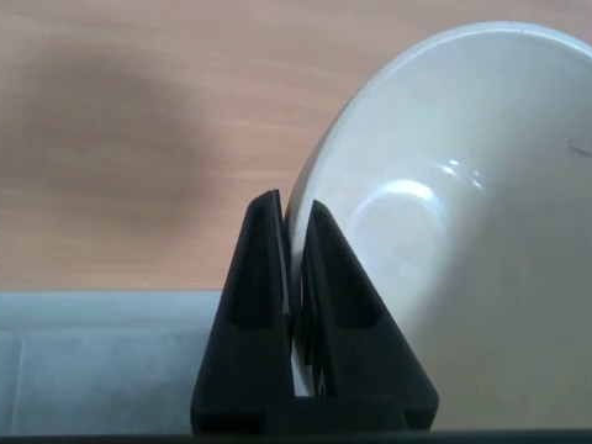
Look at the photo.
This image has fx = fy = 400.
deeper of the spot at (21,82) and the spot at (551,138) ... The spot at (21,82)
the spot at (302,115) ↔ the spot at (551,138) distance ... 254 mm
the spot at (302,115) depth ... 388 mm
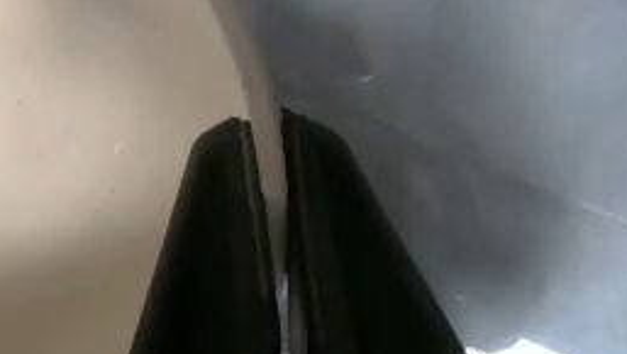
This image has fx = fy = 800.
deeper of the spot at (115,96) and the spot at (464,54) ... The spot at (464,54)
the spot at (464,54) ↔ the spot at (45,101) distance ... 568 mm
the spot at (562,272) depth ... 709 mm
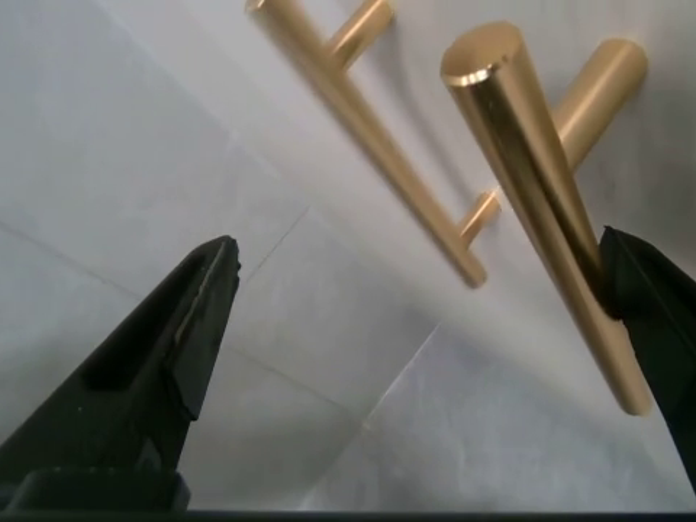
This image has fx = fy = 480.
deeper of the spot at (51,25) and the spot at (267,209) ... The spot at (267,209)
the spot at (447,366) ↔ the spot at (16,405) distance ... 617 mm
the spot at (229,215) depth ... 565 mm
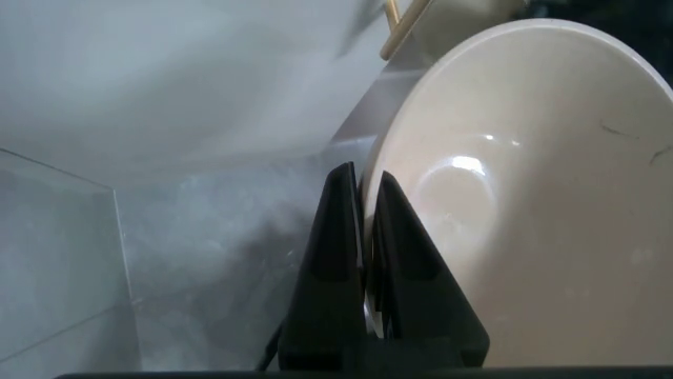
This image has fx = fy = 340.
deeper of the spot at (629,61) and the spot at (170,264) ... The spot at (170,264)
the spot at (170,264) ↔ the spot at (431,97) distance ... 749 mm
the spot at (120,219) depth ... 715 mm
